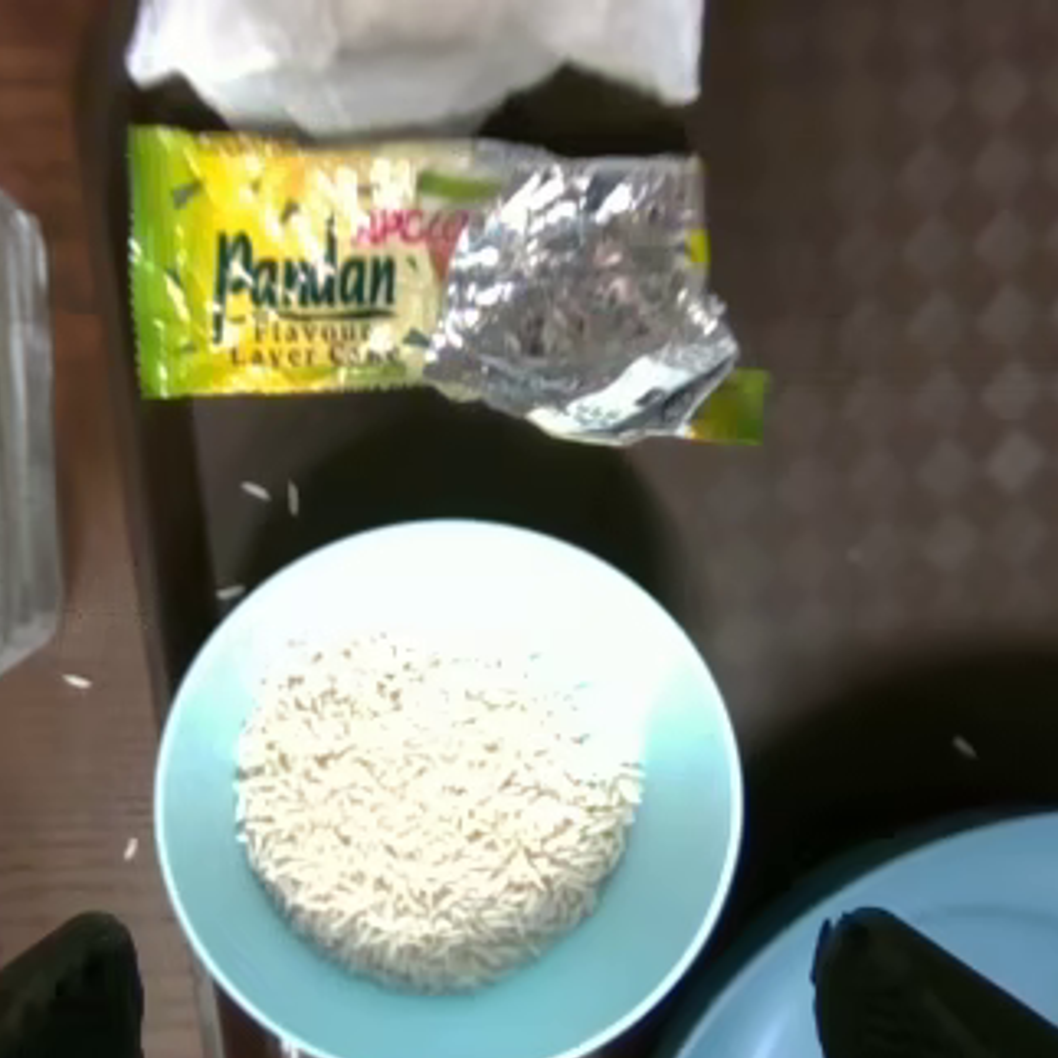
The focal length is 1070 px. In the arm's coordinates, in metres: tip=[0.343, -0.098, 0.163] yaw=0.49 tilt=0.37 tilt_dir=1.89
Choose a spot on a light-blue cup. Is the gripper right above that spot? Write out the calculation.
Light-blue cup: pixel (456, 584)
Going straight down, the gripper lands at: (436, 677)
Error right in the picture ≈ 0.004 m
Error up in the picture ≈ 0.023 m
Picture right, in the arm's axes = (cos(yaw), sin(yaw)) = (cos(0.49), sin(0.49)) = (0.882, 0.471)
Picture up, in the arm's axes = (-sin(yaw), cos(yaw)) = (-0.471, 0.882)
Move = error right × picture right + error up × picture up = 0.004 × (0.882, 0.471) + 0.023 × (-0.471, 0.882) = (-0.007, 0.022) m
Goal = tip + move = (0.343, -0.098) + (-0.007, 0.022) = (0.336, -0.076) m
Length of the move = √((-0.007)² + 0.022²) = 0.023 m
Lined up (within 0.02 m)? 0.023 ≥ 0.02, so no
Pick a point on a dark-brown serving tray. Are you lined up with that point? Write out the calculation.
Dark-brown serving tray: pixel (1033, 587)
Going straight down, the gripper lands at: (436, 677)
Error right in the picture ≈ 0.148 m
Error up in the picture ≈ 0.021 m
Picture right, in the arm's axes = (cos(yaw), sin(yaw)) = (cos(0.49), sin(0.49)) = (0.882, 0.471)
Picture up, in the arm's axes = (-sin(yaw), cos(yaw)) = (-0.471, 0.882)
Move = error right × picture right + error up × picture up = 0.148 × (0.882, 0.471) + 0.021 × (-0.471, 0.882) = (0.121, 0.088) m
Goal = tip + move = (0.343, -0.098) + (0.121, 0.088) = (0.464, -0.010) m
Length of the move = √(0.121² + 0.088²) = 0.150 m
Lined up (within 0.02 m)? 0.150 ≥ 0.02, so no
